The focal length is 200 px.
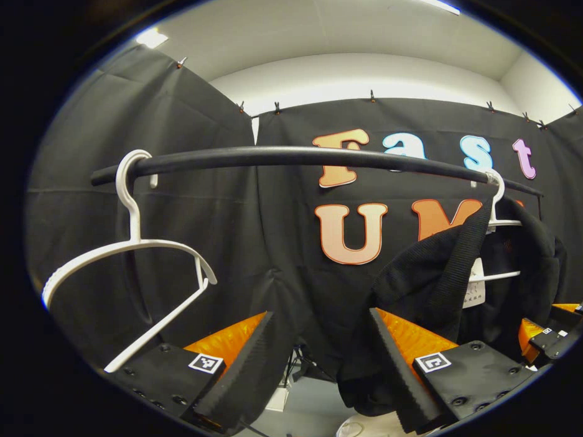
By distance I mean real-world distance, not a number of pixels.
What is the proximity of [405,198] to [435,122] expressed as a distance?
1.911 ft

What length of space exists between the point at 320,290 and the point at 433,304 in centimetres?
81.9

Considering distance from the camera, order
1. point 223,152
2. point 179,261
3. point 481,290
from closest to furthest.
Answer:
point 223,152 < point 481,290 < point 179,261

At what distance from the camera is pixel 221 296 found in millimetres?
703

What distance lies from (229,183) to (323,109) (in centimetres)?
75.0

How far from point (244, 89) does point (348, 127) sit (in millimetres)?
1102

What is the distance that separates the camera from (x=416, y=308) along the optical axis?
23.7cm

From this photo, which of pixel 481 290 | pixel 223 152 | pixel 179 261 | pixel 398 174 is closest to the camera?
pixel 223 152

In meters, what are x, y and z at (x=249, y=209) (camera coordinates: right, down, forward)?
(-0.219, -0.054, 1.005)

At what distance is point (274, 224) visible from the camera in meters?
1.062

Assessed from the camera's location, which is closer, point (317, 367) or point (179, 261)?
point (179, 261)

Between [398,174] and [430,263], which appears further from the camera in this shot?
[398,174]

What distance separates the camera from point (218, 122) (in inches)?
32.00

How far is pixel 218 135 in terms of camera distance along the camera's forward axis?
824mm

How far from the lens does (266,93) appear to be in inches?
48.92

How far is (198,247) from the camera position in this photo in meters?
0.652

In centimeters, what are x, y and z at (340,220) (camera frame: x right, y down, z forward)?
(23.0, 1.0, 92.3)

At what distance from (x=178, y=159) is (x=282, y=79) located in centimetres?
166.1

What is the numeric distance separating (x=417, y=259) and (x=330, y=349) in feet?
3.716

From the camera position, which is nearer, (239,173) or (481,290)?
(481,290)

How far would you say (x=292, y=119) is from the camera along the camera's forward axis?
1089 mm

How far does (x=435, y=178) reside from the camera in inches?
29.76

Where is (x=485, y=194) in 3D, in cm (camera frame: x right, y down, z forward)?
(96.8, -15.1, 64.1)
